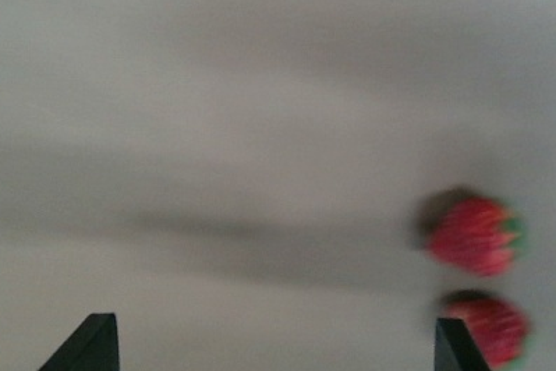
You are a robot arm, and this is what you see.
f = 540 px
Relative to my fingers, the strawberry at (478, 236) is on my right.
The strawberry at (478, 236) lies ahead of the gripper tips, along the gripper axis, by 5 centimeters.
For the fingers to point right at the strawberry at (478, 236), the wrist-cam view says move up.
